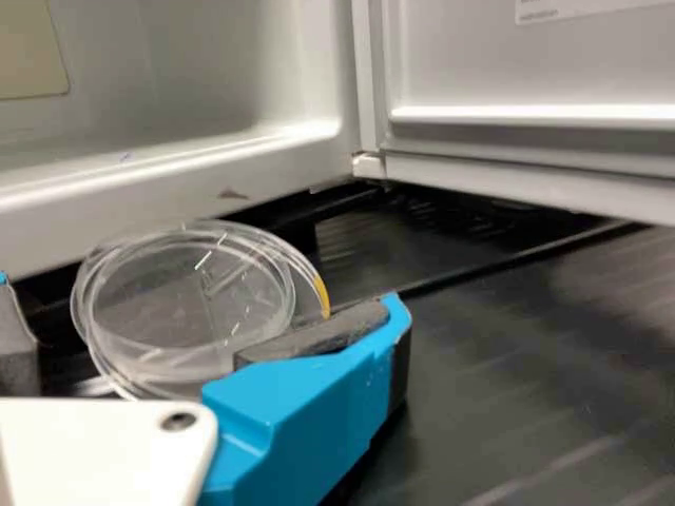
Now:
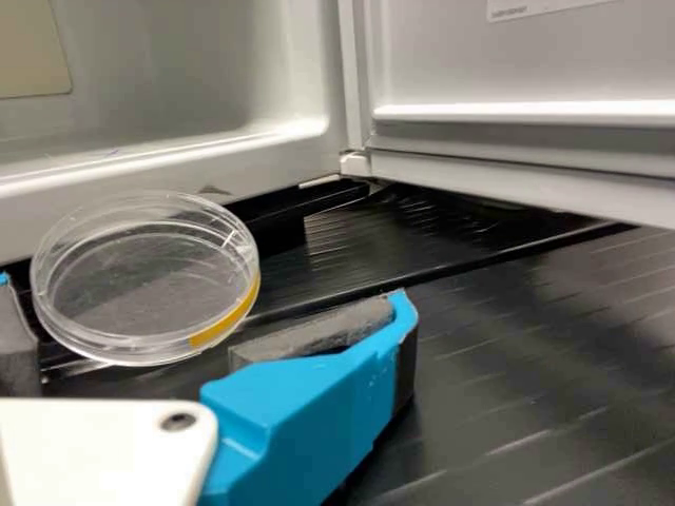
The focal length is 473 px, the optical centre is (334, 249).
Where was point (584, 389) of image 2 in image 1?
[632, 394]
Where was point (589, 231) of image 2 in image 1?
[604, 231]
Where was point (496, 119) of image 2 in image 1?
[523, 122]
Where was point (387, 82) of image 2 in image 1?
[405, 84]
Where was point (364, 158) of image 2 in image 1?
[377, 160]
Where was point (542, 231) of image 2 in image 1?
[560, 232]
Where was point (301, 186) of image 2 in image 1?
[312, 189]
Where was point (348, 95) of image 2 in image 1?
[361, 96]
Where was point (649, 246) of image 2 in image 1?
[667, 246]
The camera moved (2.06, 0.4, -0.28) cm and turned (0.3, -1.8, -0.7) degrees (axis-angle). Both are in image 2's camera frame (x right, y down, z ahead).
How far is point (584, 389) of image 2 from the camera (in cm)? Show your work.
Match in image 1: (632, 394)
Lens distortion: small
With the camera's turn undone = (632, 394) rotated by (-0.3, 1.8, 0.7) degrees = (652, 404)
Parallax in x = 652 - 584 = 68 px
Pixels from centre = 652 - 334 = 318 px
Depth = (focal length * move right - pixels from centre * move ahead) / parallax = (473 * 2.06 - 318 * (-0.28)) / 68 = (974.38 - (-89.04)) / 68 = 1063.42 / 68 = 15.6 cm
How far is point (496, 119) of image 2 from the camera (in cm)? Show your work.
Match in image 1: (523, 122)
Lens distortion: small
With the camera's turn undone = (523, 122) rotated by (-0.3, 1.8, 0.7) degrees = (542, 125)
Parallax in x = 542 - 496 = 46 px
Pixels from centre = 542 - 334 = 208 px
Depth = (focal length * move right - pixels from centre * move ahead) / parallax = (473 * 2.06 - 208 * (-0.28)) / 46 = (974.38 - (-58.24)) / 46 = 1032.62 / 46 = 22.4 cm
